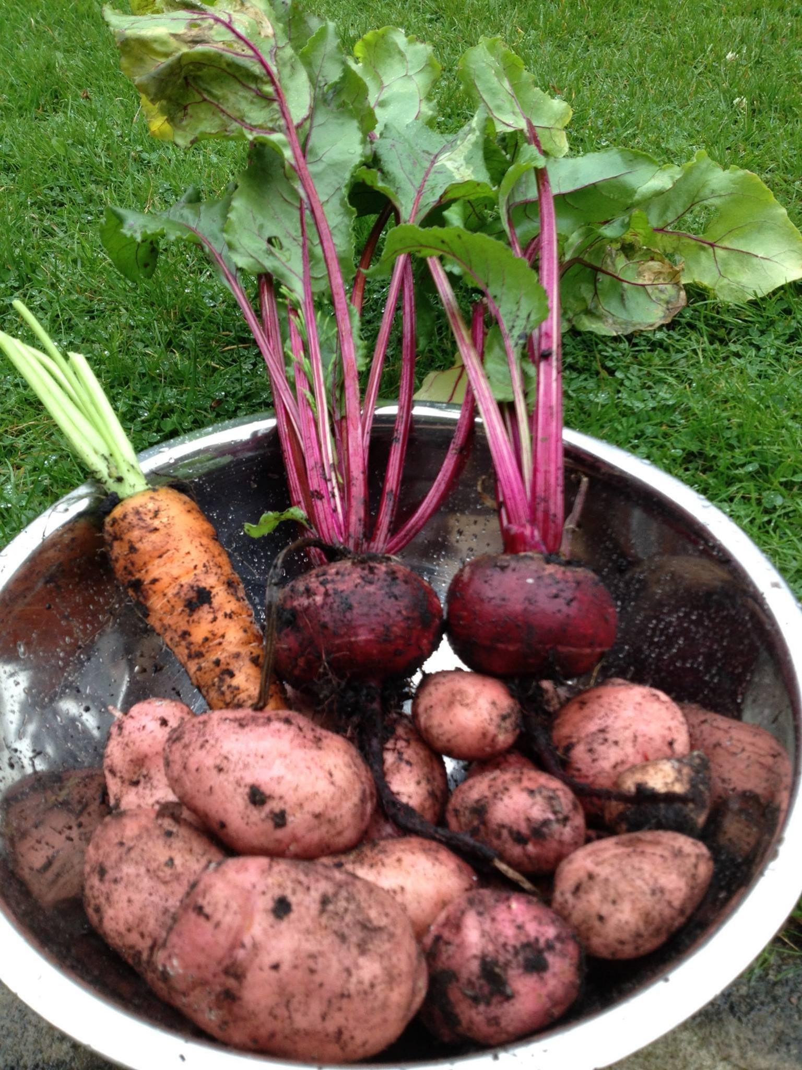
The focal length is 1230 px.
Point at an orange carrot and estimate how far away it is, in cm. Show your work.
Pixel: (189, 594)
Endpoints: (134, 495), (251, 705)
Size in the image = √((251 − 134)² + (705 − 495)²) = 240 px
True size ≈ 11.4 cm
Depth = focal length × true size ÷ size in the image = 1230 × 11.4 ÷ 240 = 58.4 cm
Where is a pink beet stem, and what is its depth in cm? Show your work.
Pixel: (338, 303)
Endpoints: (227, 20), (360, 547)
Size in the image = √((360 − 227)² + (547 − 20)²) = 544 px
True size ≈ 26.1 cm
Depth = focal length × true size ÷ size in the image = 1230 × 26.1 ÷ 544 = 59.0 cm
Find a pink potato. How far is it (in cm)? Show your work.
Pixel: (292, 960)
Endpoints: (168, 934), (425, 990)
Size in the image = √((425 − 168)² + (990 − 934)²) = 263 px
True size ≈ 9.1 cm
Depth = focal length × true size ÷ size in the image = 1230 × 9.1 ÷ 263 = 42.6 cm
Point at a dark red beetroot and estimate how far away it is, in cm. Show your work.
Pixel: (528, 615)
Endpoints: (447, 609), (614, 624)
Size in the image = √((614 − 447)² + (624 − 609)²) = 168 px
True size ≈ 7.1 cm
Depth = focal length × true size ÷ size in the image = 1230 × 7.1 ÷ 168 = 52.0 cm
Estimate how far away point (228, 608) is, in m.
0.586
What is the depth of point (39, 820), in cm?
52.1
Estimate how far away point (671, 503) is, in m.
0.583
